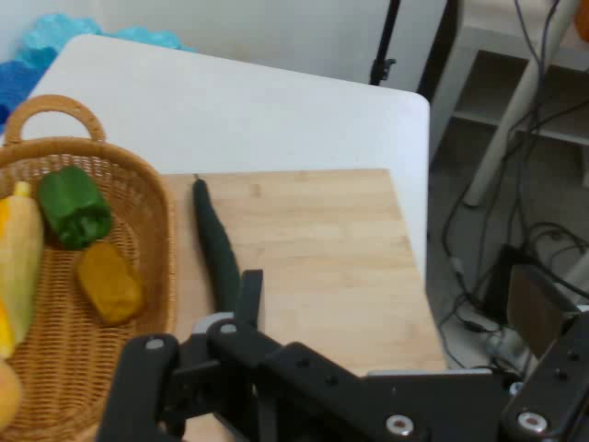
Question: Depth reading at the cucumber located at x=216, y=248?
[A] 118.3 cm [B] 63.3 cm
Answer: B

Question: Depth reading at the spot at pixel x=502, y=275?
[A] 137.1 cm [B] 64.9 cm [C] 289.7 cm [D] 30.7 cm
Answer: A

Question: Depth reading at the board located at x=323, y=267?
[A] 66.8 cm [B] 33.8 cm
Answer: A

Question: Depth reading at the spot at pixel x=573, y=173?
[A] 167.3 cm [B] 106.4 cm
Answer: A

